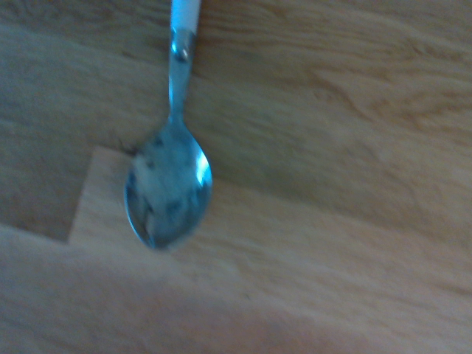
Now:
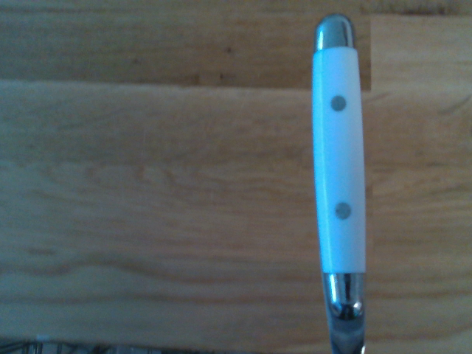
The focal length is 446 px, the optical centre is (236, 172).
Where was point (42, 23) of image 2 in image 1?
out of view
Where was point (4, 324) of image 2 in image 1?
out of view
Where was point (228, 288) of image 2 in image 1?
out of view
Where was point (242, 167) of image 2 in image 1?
out of view
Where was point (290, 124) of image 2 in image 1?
out of view
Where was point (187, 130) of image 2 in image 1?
out of view
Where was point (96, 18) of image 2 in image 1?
out of view
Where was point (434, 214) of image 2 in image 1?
out of view
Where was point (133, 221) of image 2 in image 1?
out of view
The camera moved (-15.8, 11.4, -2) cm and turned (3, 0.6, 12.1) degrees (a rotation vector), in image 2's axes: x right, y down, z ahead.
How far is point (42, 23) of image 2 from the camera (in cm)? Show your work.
Same point in image 1: out of view, so can't triangulate
Depth: about 27.2 cm
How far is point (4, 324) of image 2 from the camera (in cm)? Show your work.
Same point in image 1: out of view, so can't triangulate
Depth: about 23.4 cm
